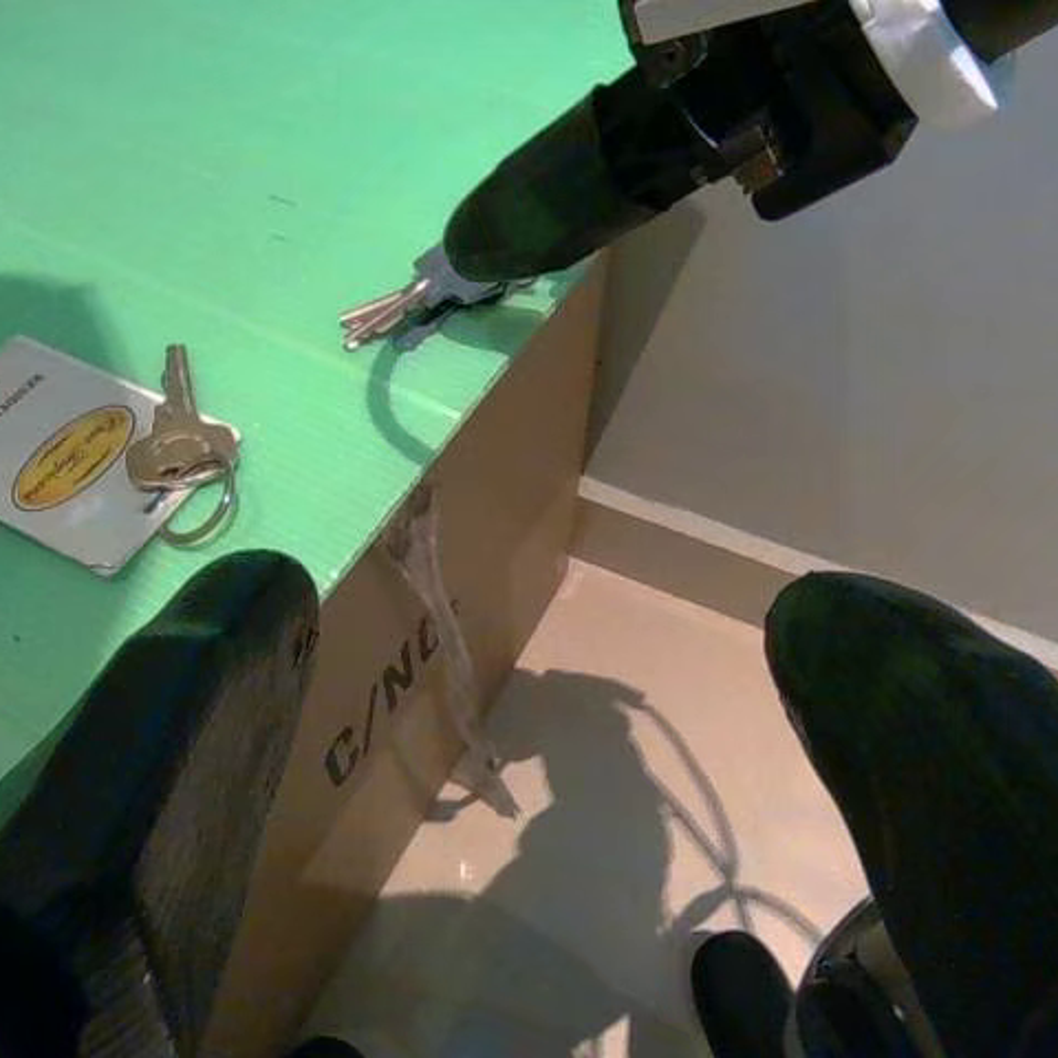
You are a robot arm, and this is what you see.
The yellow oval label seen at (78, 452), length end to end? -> ~0.037 m
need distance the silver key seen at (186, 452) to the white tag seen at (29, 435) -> ~0.042 m
